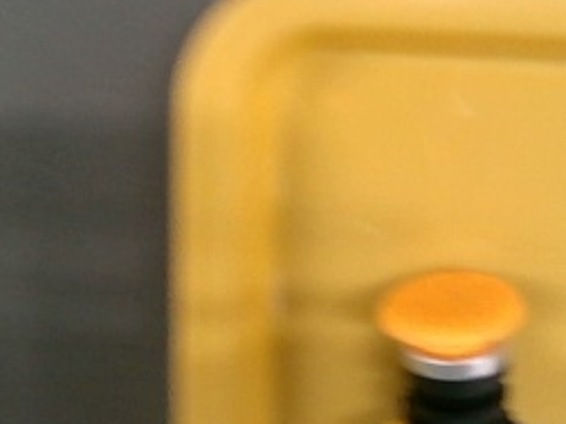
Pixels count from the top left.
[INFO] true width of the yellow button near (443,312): 0.039 metres
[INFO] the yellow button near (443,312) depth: 0.233 metres
